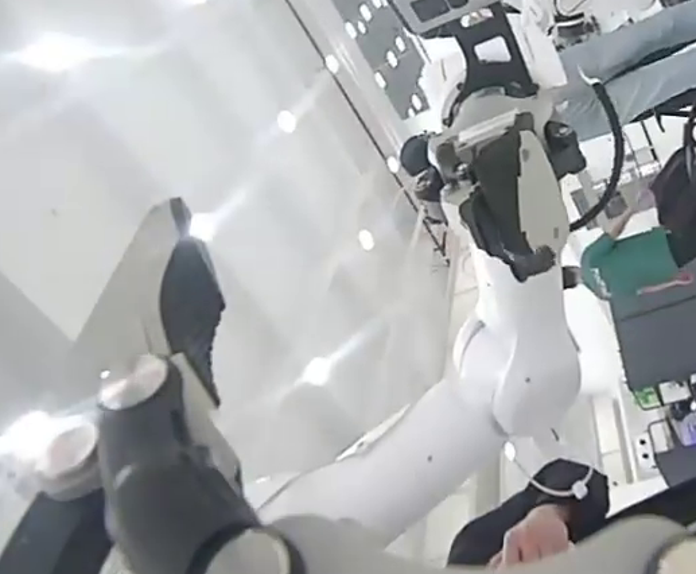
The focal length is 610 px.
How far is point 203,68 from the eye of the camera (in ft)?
18.320

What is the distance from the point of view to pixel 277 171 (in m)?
5.938

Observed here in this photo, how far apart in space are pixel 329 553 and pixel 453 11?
0.856 feet

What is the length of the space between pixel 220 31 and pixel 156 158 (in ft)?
5.262

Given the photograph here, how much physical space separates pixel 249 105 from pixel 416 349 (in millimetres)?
3089

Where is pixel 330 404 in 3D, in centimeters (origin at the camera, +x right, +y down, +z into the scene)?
(-7.9, 97.9, 579.0)

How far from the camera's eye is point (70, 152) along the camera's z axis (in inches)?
185.69

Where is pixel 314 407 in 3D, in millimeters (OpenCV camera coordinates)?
(-212, 969, 5646)

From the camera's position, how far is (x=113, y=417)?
9.1 centimetres

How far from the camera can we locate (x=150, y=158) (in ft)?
16.503

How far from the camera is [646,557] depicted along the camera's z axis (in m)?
0.064

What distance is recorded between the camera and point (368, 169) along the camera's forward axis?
694.6cm

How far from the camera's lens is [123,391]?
93 mm

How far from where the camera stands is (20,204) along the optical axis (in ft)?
14.542

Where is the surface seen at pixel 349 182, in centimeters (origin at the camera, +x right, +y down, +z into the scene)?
(5.7, -117.3, 664.0)
